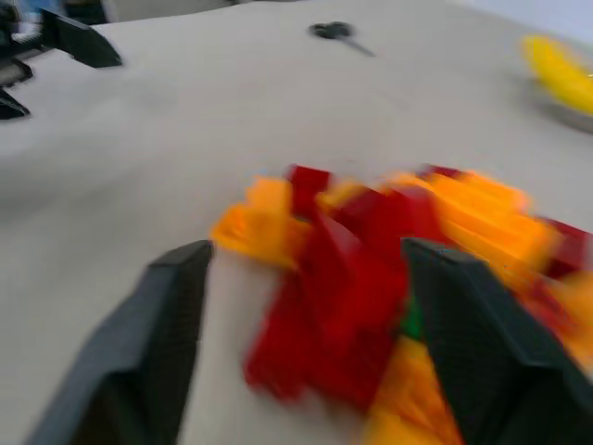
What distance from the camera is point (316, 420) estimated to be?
14.9 centimetres

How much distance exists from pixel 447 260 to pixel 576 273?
16.1 cm

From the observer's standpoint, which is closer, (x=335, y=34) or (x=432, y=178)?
(x=432, y=178)

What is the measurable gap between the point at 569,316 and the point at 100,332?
0.662 ft

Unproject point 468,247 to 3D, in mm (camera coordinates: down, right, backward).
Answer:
(13, 91, -188)

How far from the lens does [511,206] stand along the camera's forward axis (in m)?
0.204

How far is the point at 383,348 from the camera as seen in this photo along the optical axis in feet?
0.479

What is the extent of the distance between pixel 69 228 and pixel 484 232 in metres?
0.236

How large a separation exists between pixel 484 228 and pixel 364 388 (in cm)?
10.8

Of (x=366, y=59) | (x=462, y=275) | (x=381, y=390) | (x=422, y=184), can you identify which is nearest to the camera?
(x=462, y=275)

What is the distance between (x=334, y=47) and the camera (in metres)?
0.484

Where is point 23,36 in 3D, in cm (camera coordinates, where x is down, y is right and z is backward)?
(-12.5, -18.0, -24.3)

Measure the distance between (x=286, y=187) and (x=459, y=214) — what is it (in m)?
0.095

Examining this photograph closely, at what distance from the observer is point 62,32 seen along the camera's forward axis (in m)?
0.254

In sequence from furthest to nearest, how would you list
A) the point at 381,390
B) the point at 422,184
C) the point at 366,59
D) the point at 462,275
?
the point at 366,59 → the point at 422,184 → the point at 381,390 → the point at 462,275

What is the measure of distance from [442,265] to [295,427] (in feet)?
0.347

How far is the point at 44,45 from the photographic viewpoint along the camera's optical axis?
0.833 feet

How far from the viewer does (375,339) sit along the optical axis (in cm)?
14.7

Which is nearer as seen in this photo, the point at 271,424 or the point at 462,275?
the point at 462,275

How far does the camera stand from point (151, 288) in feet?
0.230

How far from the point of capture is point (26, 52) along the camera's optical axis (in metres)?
0.244

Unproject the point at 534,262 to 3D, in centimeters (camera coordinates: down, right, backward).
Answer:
(2.1, 12.4, -18.5)

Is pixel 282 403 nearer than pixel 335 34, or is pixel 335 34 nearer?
pixel 282 403
